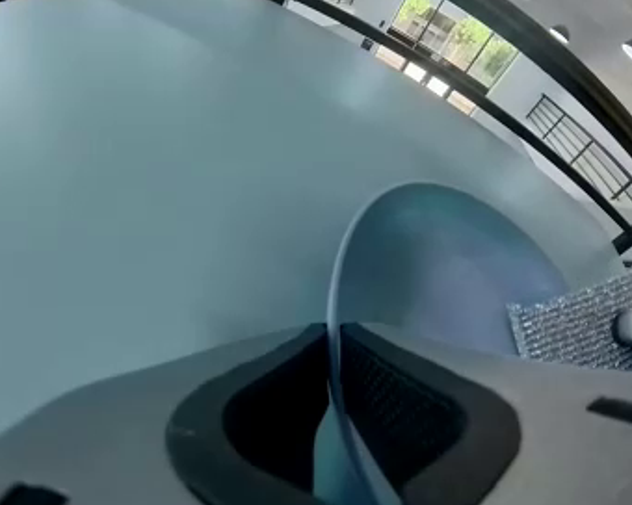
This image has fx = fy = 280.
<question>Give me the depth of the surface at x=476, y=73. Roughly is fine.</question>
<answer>523 cm</answer>
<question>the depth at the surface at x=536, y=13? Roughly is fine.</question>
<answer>358 cm</answer>
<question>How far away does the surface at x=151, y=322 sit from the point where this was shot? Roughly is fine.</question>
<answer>12 cm</answer>
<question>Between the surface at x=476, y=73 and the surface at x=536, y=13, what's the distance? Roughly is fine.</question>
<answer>200 cm</answer>
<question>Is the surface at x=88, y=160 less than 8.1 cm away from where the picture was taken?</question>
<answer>no</answer>
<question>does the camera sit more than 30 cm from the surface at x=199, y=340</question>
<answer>no</answer>
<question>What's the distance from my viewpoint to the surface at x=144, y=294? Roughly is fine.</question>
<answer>12 cm</answer>
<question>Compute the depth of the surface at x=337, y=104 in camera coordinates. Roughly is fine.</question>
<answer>30 cm</answer>
